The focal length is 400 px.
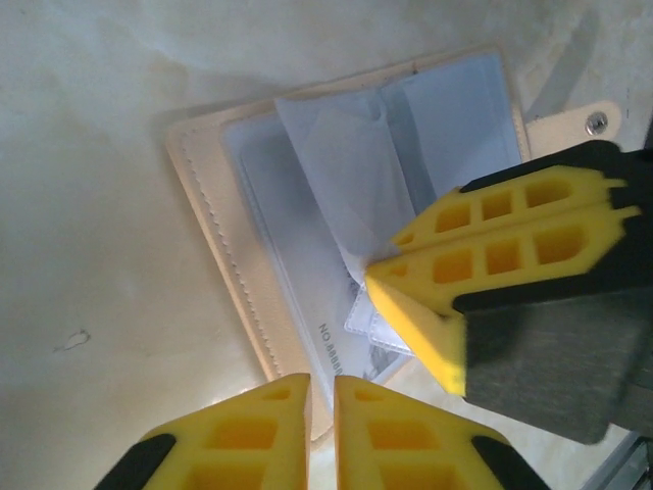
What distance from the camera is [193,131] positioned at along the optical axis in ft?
0.365

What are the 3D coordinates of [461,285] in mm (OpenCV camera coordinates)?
(32, 8, 91)

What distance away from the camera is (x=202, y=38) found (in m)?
0.113

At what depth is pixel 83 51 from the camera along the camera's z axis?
97mm

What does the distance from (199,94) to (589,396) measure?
0.122 metres

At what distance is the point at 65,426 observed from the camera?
0.095 m

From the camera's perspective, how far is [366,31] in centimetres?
14.6

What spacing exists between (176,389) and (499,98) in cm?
18.5

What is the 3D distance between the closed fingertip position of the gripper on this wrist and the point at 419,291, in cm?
3.4

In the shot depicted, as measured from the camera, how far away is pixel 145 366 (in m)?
0.105

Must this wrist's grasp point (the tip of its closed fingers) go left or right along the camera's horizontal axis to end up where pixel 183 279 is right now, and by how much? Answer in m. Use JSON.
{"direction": "left", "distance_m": 0.038}

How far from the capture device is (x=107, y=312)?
10.0 centimetres

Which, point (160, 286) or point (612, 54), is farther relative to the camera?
point (612, 54)

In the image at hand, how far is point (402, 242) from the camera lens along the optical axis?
11.8 cm

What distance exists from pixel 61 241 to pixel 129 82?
0.044 metres

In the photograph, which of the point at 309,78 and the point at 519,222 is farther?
the point at 309,78

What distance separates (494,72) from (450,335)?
0.152 metres

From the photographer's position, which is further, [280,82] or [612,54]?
[612,54]

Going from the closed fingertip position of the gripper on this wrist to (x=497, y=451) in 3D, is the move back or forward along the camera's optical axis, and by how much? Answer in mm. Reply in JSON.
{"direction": "back", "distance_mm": 34}

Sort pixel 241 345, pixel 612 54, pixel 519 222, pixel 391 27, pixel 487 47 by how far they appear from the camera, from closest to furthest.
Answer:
pixel 519 222
pixel 241 345
pixel 391 27
pixel 487 47
pixel 612 54

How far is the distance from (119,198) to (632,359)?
4.66 inches

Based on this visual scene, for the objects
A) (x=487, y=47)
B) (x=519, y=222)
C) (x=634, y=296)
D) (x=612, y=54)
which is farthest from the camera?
(x=612, y=54)

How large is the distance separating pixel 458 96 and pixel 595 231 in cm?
11.2

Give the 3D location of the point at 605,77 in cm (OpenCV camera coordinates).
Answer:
(18.2, -10.9, 25.3)

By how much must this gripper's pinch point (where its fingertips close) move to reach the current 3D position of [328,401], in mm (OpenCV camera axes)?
(2, 18, 43)

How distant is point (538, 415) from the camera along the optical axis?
0.097 metres

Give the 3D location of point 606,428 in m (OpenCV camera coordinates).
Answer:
(0.066, 0.042, 0.092)
